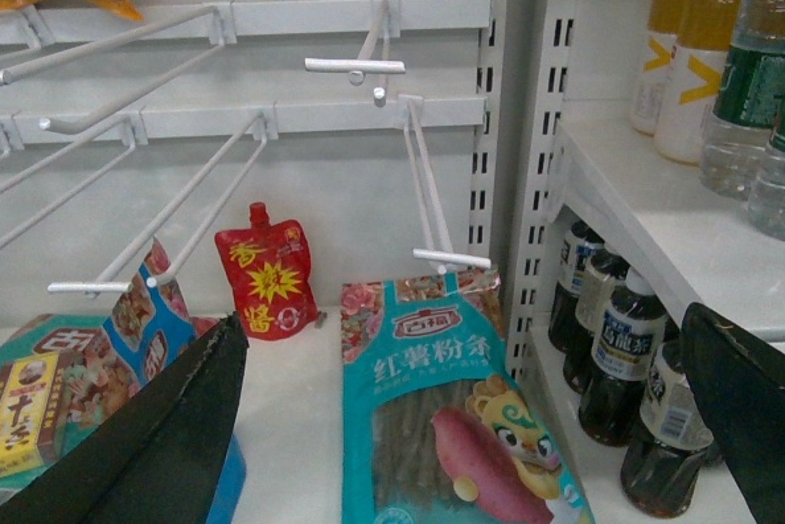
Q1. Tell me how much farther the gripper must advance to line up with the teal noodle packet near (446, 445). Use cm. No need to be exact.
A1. 21

